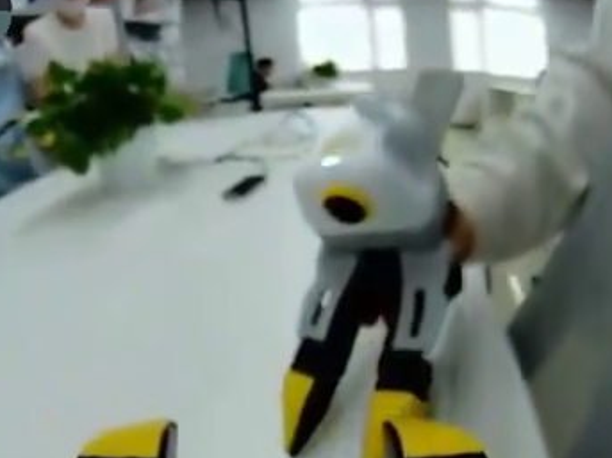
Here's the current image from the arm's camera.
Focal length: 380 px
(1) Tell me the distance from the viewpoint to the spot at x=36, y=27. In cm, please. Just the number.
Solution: 105
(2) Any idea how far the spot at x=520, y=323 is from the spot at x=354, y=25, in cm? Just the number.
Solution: 493
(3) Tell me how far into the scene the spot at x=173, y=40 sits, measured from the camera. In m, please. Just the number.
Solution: 3.99
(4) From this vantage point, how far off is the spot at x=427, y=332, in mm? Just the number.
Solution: 180
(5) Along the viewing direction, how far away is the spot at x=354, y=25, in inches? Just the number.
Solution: 172
